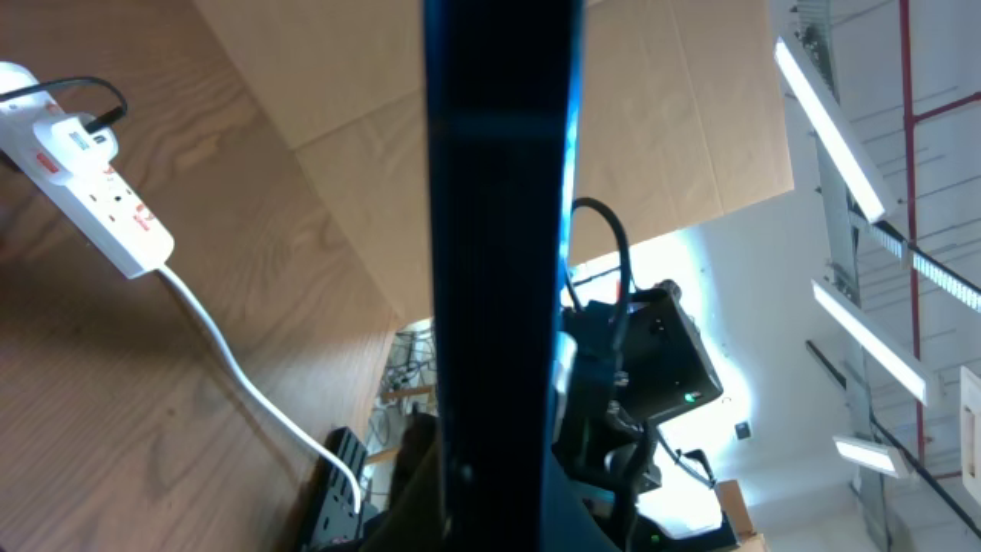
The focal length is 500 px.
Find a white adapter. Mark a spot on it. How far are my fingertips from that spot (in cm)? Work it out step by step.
Where the fingertips would meet: at (489, 452), depth ≈ 9.5 cm
White adapter: at (63, 155), depth ≈ 41.5 cm
Ahead = object depth − fingertip depth = 41.5 − 9.5 = 32.0 cm
Right of the fingertips ≈ -36.2 cm
Down from the fingertips ≈ -13.5 cm
Straight-line distance = √(ahead² + right² + down²) = √(32.0² + (-36.2)² + (-13.5)²) = 50.2 cm
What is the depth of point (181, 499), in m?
0.462
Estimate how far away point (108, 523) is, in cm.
39.7
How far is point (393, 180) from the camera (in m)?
0.902
